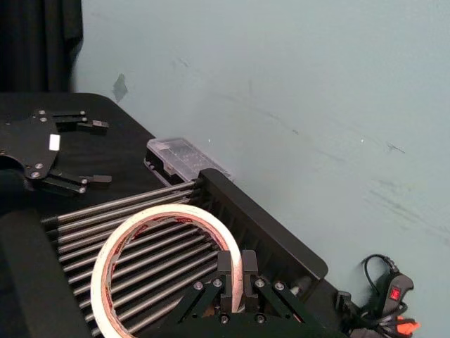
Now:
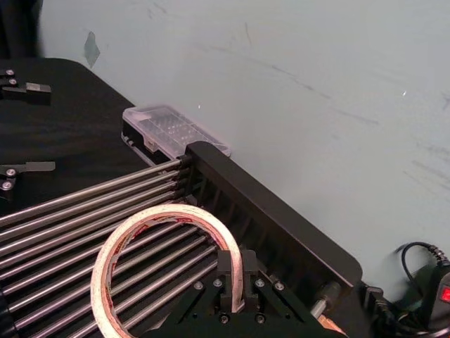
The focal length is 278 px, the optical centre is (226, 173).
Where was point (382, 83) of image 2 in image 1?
[347, 132]
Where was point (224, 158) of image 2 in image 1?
[228, 181]
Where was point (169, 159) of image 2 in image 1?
[183, 181]
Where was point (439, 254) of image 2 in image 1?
[390, 263]
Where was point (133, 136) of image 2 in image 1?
[154, 161]
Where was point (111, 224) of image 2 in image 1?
hidden
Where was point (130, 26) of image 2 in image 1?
[156, 73]
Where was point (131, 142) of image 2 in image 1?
[152, 166]
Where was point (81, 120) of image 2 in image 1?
[110, 146]
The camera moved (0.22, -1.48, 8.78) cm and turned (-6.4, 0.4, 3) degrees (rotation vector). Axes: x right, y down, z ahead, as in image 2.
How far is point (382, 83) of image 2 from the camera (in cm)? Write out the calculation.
Same point in image 1: (347, 132)
Lens distortion: small
Corrected for the turn = (347, 132) rotated by (6.4, -0.4, -3) degrees = (344, 93)
Shift in x = 344 - 382 = -38 px
Pixels from centre = 344 - 226 = 118 px
Depth = (focal length * move right - pixels from centre * move ahead) / shift = (278 * 0.22 - 118 * 8.78) / (-38) = (61.16 - 1036.04) / (-38) = -974.88 / (-38) = 25.7 cm
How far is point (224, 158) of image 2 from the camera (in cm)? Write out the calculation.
Same point in image 1: (228, 181)
Lens distortion: small
Corrected for the turn = (228, 181) rotated by (6.4, -0.4, -3) degrees = (226, 150)
Shift in y = 150 - 158 = -8 px, too small to triangulate
Estimated depth: about 31.6 cm
